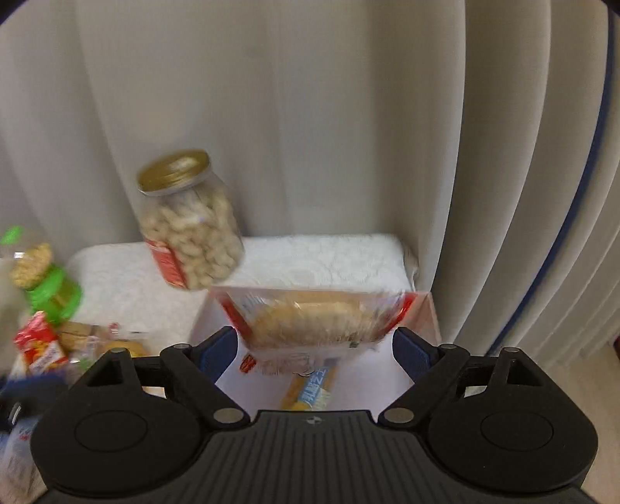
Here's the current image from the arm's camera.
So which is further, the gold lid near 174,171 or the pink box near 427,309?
gold lid
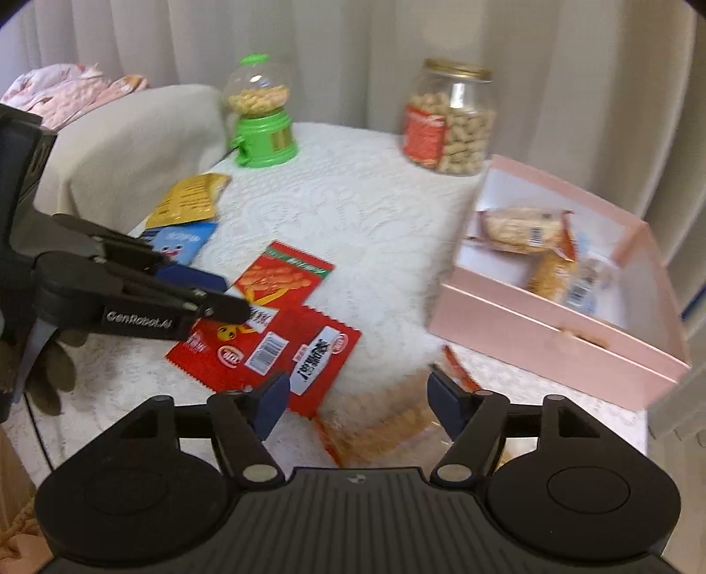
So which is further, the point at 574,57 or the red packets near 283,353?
point at 574,57
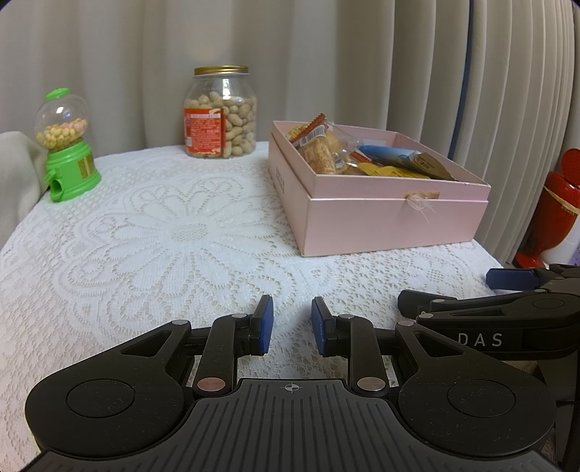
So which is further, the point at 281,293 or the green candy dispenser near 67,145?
green candy dispenser near 67,145
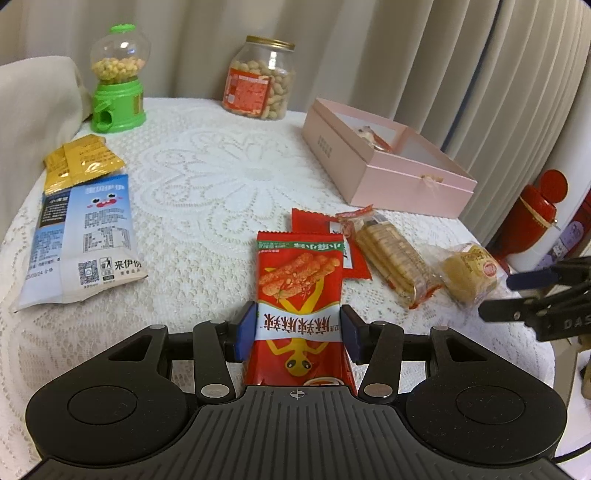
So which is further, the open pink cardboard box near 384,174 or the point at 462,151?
point at 462,151
